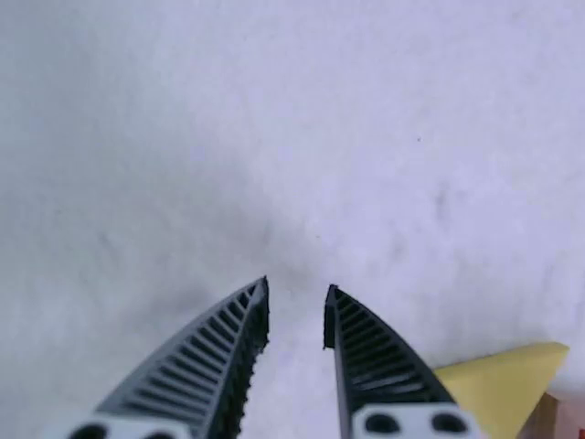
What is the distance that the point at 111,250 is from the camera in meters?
0.129

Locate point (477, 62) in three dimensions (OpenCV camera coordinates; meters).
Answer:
(0.062, -0.048, 0.133)

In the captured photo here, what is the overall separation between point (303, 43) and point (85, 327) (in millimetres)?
111

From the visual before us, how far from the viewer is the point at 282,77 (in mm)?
129

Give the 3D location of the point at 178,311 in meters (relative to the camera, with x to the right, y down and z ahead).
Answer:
(-0.033, 0.031, 0.131)

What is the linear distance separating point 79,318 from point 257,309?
0.059 meters

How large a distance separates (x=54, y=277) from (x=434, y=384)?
0.365ft

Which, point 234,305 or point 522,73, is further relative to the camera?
point 522,73

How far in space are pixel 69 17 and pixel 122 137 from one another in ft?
0.124

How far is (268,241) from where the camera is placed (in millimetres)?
132

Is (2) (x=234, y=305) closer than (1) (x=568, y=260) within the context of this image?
Yes

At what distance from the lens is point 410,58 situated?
0.132 m

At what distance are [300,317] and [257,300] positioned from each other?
2.5cm

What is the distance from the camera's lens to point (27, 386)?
5.10 inches

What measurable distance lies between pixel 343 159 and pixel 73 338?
0.332 feet

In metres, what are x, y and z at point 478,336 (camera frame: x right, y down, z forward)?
(0.065, 0.040, 0.139)

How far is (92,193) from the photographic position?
0.420ft

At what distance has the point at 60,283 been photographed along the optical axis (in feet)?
0.423

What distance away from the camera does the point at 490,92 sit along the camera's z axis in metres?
0.134

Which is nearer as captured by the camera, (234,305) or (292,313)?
(234,305)

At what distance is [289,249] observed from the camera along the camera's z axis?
13.3 centimetres
